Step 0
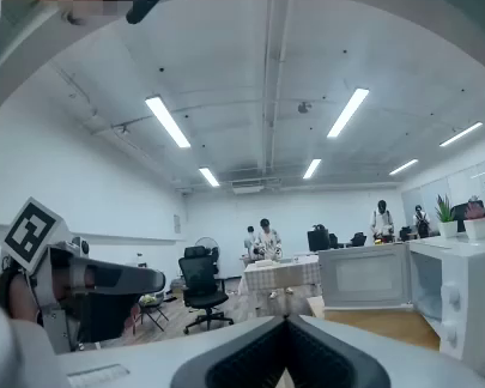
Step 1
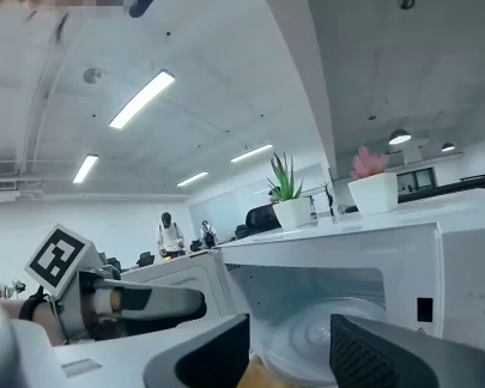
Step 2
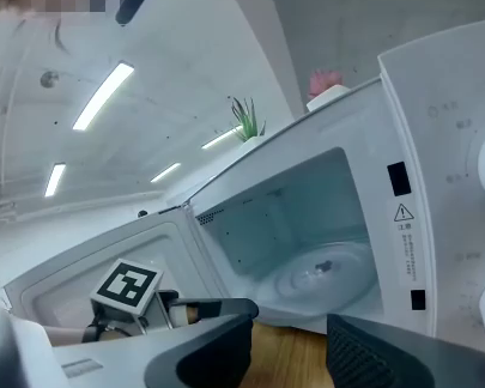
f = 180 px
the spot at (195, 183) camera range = 551 centimetres
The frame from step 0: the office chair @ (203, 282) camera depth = 254 centimetres
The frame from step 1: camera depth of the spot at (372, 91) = 269 centimetres
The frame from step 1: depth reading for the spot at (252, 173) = 536 centimetres
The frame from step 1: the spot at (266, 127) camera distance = 432 centimetres
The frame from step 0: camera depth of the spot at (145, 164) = 459 centimetres
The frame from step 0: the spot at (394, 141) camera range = 364 centimetres
